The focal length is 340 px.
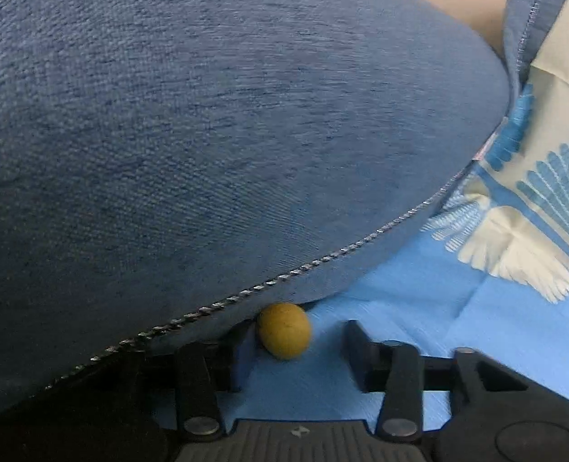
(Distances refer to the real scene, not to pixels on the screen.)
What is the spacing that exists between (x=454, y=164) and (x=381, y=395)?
161 millimetres

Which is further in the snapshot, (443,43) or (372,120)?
(443,43)

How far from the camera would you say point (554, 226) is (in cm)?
27.6

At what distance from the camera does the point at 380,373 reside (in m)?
0.090

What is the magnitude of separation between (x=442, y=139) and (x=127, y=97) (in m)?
0.156

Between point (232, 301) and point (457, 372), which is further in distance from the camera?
point (232, 301)

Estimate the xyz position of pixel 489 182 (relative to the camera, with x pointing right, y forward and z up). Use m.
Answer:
(0.220, 0.314, 0.055)

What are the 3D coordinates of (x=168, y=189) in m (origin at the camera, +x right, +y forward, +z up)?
(-0.023, 0.064, 0.008)

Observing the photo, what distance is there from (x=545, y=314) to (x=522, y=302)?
3.1 cm

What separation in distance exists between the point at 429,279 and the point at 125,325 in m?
0.198

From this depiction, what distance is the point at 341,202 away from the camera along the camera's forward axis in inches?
4.69

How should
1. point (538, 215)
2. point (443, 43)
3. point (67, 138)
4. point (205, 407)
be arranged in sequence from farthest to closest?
point (538, 215) → point (443, 43) → point (205, 407) → point (67, 138)

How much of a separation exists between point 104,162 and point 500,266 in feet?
0.969

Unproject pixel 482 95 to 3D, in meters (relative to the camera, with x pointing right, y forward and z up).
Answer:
(0.136, 0.192, 0.096)

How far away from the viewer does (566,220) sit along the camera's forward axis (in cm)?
26.3

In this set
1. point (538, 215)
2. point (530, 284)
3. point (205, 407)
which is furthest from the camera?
point (538, 215)

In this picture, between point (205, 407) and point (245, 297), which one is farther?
point (245, 297)

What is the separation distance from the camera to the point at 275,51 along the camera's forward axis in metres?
0.068

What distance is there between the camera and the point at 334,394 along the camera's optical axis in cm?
14.4

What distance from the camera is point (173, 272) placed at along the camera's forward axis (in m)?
0.079

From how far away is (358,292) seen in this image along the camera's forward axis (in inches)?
7.64

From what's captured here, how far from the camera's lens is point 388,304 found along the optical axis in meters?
0.190

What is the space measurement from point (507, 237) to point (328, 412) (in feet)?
0.871
